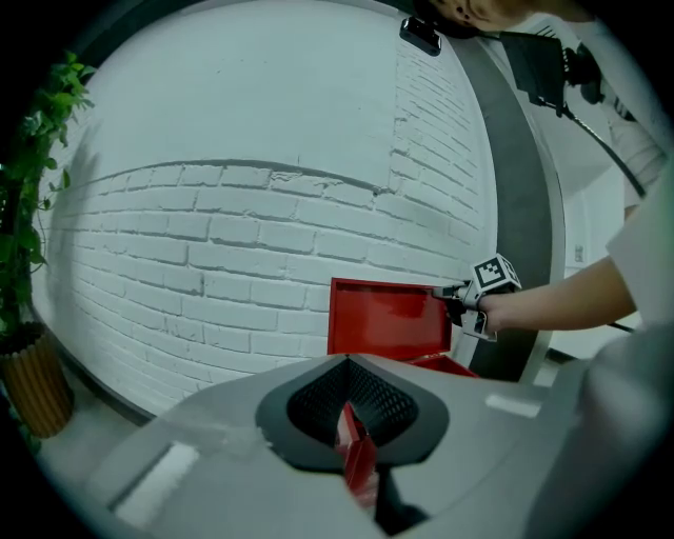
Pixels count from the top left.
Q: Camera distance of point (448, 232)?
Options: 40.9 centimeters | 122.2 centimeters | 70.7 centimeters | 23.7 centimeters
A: 40.9 centimeters
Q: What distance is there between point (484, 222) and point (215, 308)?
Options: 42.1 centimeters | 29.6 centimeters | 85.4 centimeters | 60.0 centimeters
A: 85.4 centimeters
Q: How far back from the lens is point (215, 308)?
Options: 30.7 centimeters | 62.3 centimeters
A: 30.7 centimeters
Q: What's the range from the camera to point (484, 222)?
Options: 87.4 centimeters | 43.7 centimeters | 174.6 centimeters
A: 43.7 centimeters
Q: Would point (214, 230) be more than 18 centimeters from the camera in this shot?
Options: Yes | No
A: Yes
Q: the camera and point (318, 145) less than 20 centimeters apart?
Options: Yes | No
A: No
